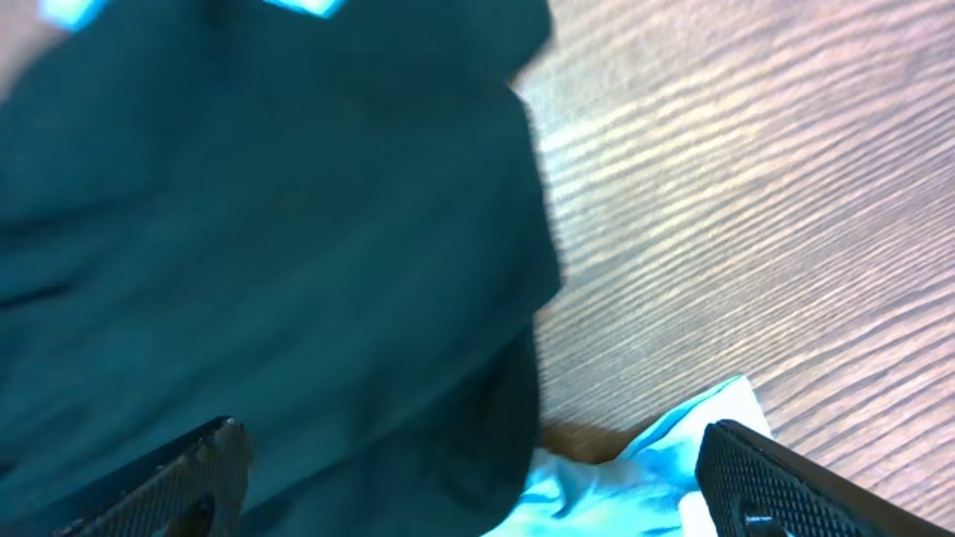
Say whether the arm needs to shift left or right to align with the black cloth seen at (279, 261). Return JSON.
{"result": "left"}
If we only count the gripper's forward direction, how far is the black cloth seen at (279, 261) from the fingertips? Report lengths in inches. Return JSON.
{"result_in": 6.4}
